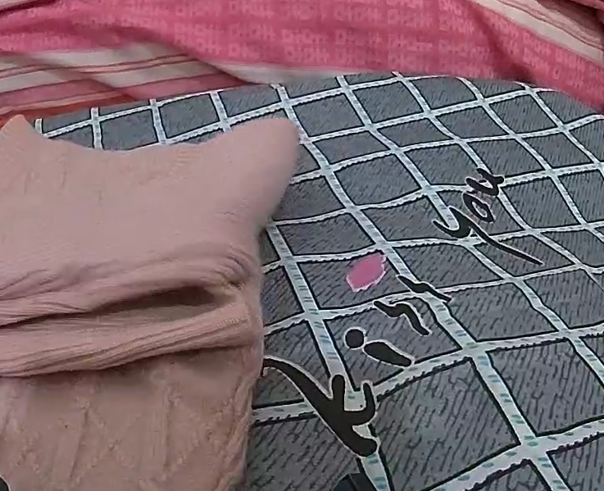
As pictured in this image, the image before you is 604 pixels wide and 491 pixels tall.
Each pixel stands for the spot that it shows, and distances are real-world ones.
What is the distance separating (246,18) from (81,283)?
0.28m

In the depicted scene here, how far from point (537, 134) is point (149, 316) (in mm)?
271

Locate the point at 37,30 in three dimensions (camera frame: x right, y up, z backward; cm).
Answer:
(-19.4, 18.3, -34.0)

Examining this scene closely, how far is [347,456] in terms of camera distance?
0.371ft

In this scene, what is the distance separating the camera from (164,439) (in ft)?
0.35

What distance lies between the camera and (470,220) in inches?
9.34

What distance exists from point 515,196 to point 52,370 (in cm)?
23.7

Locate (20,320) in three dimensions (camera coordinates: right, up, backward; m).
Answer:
(-0.087, -0.021, -0.138)

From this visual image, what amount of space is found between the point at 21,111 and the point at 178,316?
0.32 m

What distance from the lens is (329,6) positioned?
0.35 metres

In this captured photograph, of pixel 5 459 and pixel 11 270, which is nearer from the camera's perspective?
pixel 5 459

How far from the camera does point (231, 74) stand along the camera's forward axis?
361 mm

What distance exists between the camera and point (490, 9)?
1.150 ft

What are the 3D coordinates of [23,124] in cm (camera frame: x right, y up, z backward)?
(-18.6, 9.3, -30.9)

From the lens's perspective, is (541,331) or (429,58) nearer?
(541,331)

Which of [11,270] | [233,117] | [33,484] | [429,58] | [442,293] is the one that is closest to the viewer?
[33,484]

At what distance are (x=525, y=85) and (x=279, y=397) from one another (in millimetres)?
310

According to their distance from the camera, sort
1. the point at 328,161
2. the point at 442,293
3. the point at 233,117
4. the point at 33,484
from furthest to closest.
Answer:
the point at 233,117
the point at 328,161
the point at 442,293
the point at 33,484

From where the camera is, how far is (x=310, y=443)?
0.12 meters

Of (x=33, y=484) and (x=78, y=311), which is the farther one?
(x=78, y=311)

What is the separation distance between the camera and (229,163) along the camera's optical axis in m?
0.22

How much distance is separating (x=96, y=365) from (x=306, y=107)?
0.24 m

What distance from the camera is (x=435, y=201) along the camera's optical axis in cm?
24.9
